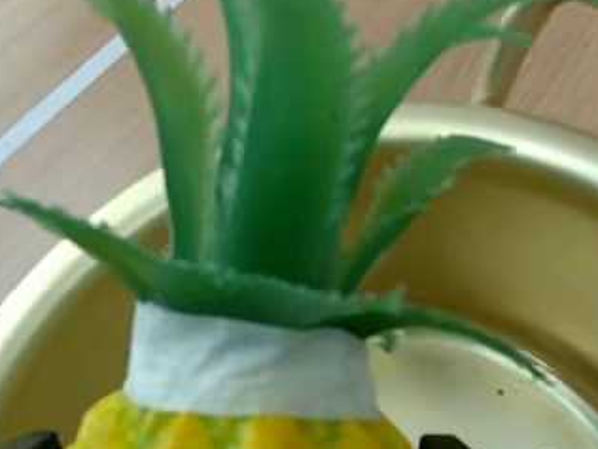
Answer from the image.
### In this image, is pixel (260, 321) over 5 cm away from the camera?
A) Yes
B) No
A) Yes

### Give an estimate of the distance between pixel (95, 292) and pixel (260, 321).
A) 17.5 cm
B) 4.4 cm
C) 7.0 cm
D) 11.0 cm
C) 7.0 cm

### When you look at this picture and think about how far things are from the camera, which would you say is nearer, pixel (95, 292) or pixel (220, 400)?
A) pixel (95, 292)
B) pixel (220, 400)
B) pixel (220, 400)

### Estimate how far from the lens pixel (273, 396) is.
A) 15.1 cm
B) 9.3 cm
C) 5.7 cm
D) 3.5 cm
B) 9.3 cm

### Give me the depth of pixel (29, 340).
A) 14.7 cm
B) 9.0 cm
A) 14.7 cm

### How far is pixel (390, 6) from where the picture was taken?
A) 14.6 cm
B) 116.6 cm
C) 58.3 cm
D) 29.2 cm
D) 29.2 cm

